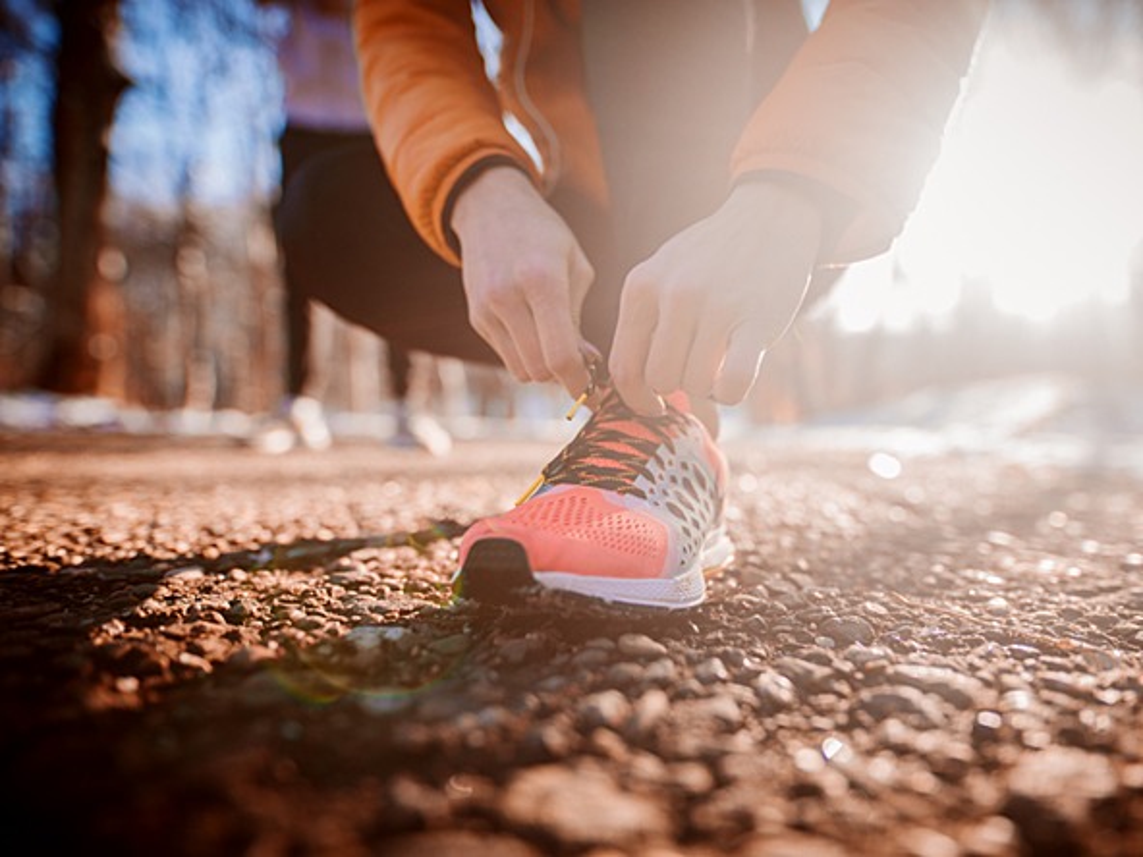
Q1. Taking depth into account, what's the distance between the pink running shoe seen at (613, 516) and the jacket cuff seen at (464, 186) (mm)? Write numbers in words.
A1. two hundred twenty-seven millimetres

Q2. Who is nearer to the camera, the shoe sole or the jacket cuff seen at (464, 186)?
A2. the shoe sole

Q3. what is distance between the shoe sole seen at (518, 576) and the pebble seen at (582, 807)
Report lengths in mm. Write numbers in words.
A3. one hundred fifty-five millimetres

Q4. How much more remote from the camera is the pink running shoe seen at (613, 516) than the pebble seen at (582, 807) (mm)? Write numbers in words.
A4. one hundred seventy-five millimetres

